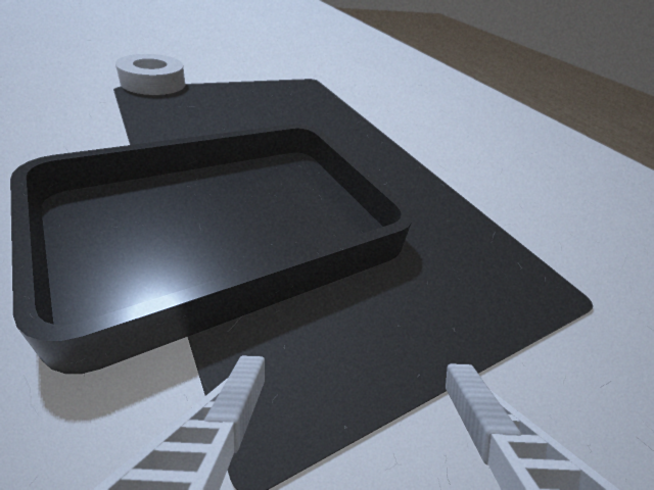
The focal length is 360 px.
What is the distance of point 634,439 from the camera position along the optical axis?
0.544 ft

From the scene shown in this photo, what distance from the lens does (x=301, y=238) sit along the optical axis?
229 millimetres

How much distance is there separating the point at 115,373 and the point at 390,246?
15.3 centimetres

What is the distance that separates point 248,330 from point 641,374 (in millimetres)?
207

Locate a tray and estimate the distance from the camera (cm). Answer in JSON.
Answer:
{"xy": [186, 237], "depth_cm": 21.6}

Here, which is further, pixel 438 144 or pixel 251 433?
pixel 438 144

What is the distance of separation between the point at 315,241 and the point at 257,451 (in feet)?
0.400

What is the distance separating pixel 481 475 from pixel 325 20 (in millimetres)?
788

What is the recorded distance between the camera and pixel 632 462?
0.158m

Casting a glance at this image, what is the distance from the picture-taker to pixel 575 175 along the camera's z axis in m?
0.360

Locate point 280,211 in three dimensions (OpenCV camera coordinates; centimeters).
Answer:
(-3.1, -2.2, 24.6)

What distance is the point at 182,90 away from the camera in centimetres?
37.8

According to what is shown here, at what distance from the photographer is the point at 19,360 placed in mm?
155

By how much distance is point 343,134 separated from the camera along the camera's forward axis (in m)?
0.353

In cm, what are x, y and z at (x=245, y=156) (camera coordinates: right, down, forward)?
(-6.4, -6.9, 28.5)

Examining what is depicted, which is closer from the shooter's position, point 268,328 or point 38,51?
point 268,328

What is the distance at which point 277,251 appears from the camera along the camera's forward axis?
21.7 centimetres

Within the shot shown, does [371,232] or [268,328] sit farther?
[371,232]
